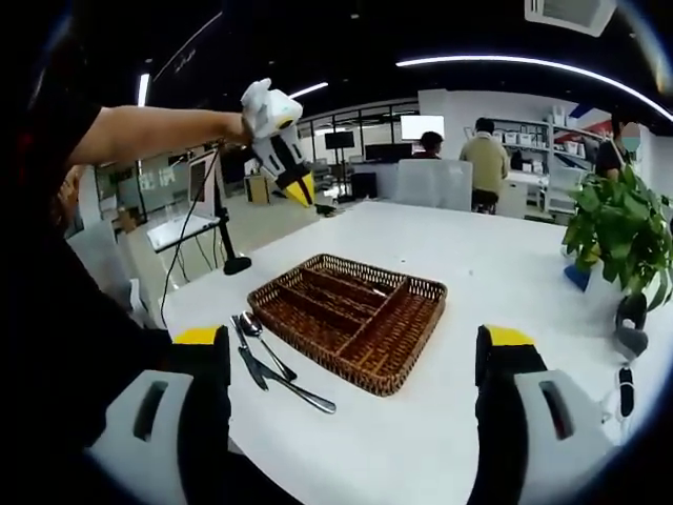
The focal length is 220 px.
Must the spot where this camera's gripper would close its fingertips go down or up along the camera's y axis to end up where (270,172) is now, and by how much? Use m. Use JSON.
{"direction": "up", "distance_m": 0.146}

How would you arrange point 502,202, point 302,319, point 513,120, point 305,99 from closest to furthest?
point 302,319
point 502,202
point 513,120
point 305,99

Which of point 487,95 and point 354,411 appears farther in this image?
point 487,95

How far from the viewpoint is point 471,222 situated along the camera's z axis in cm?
85.7

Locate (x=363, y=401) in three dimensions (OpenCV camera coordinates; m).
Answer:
(0.021, 0.236, 0.248)

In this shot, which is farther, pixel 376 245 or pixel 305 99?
pixel 305 99

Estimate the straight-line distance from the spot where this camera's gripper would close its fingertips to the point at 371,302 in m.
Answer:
0.322

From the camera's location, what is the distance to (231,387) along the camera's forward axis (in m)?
0.262

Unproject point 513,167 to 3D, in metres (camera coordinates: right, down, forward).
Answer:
(3.791, -1.526, 3.919)

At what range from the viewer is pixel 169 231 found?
0.616 metres

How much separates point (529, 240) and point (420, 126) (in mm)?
2652

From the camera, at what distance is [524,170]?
12.406 ft

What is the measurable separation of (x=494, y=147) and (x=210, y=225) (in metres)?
2.330

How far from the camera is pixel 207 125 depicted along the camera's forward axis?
272mm

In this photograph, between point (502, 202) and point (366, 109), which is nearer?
point (502, 202)

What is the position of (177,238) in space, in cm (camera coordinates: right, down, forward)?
(-54.6, 1.3, 55.4)

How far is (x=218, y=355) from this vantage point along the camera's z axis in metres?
0.073

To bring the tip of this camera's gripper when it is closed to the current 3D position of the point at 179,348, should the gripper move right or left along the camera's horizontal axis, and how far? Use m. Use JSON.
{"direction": "left", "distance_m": 0.084}

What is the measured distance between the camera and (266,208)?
5.009 m

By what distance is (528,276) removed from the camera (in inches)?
17.64

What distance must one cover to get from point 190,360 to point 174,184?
263.51 inches

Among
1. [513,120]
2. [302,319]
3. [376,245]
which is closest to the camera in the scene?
[302,319]

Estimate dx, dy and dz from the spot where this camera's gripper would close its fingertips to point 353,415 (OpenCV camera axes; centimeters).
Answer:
(-0.4, 19.0, 10.0)

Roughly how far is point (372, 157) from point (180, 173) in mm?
5272

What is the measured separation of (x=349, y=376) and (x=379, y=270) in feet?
0.881

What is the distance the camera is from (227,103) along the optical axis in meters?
3.910

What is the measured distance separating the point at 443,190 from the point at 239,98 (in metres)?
4.924
